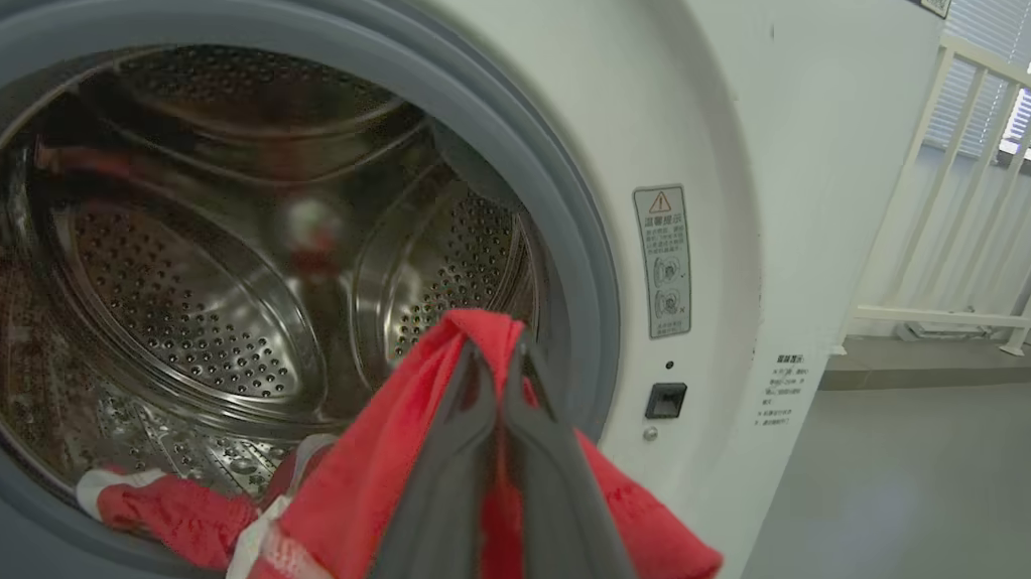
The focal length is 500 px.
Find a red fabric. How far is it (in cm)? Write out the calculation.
Pixel: (196, 520)
Edges: (100, 495), (236, 535)
Size in pixels = √((236 − 100)² + (535 − 495)²) = 142 px
True size ≈ 7.3 cm
Depth = focal length × true size ÷ size in pixels = 500 × 7.3 ÷ 142 = 25.7 cm
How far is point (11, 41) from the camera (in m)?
0.132
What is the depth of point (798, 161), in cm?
21.8
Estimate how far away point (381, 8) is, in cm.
16.0
